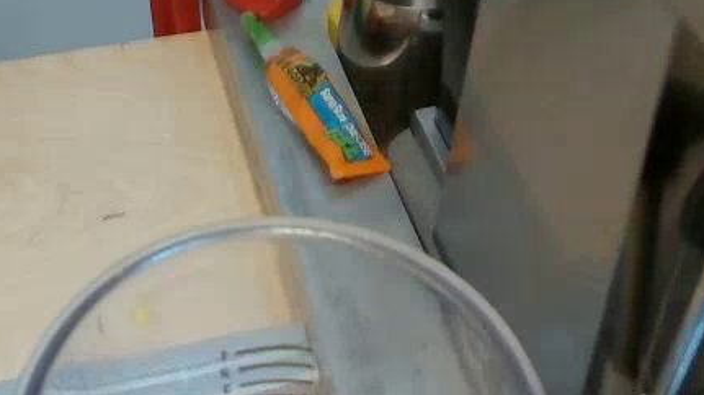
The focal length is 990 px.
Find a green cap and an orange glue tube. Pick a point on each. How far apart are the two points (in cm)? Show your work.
Green cap: pixel (268, 46), depth ≈ 47.4 cm
Orange glue tube: pixel (304, 95), depth ≈ 44.6 cm
Gap in the image plane ≈ 3.2 cm
Depth gap = 47.4 - 44.6 = 2.8 cm
Total distance = √(gap in the image plane² + depth gap²) = √(3.2² + 2.8²) = 4.3 cm
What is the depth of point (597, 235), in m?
0.27
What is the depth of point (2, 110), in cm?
54.7
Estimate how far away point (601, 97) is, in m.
0.26
